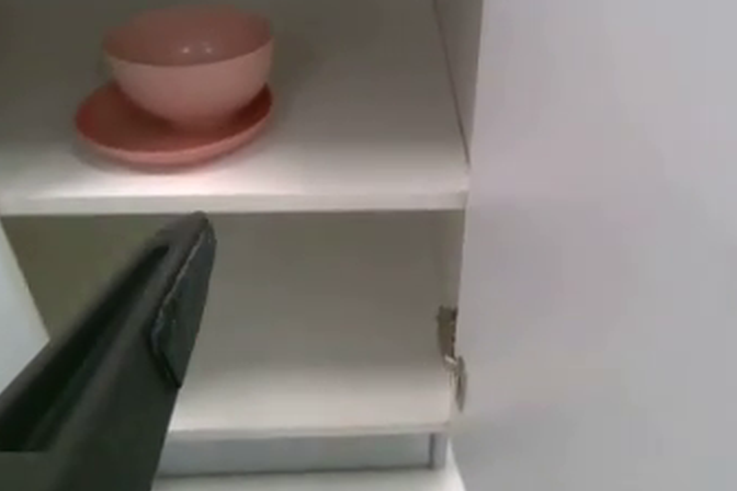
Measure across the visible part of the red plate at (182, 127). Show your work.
Physical span: about 15.1 cm
Edges: (75, 122), (259, 132)
Apparent span = sqrt((259 - 75)^2 + (132 - 122)^2) = 184 px
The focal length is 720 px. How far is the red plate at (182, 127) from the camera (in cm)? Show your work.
Distance = focal length * physical span / apparent span = 720 * 15.1 / 184 = 59.1 cm
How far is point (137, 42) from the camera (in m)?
0.619
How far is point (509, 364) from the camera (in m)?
0.519
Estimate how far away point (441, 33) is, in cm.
71.1
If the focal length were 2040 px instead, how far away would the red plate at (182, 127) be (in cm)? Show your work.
Distance = focal length * physical span / apparent span = 2040 * 15.1 / 184 = 167.4 cm
